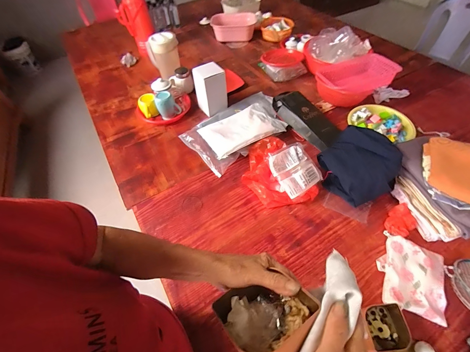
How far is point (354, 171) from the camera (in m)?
0.779
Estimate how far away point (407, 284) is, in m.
0.658
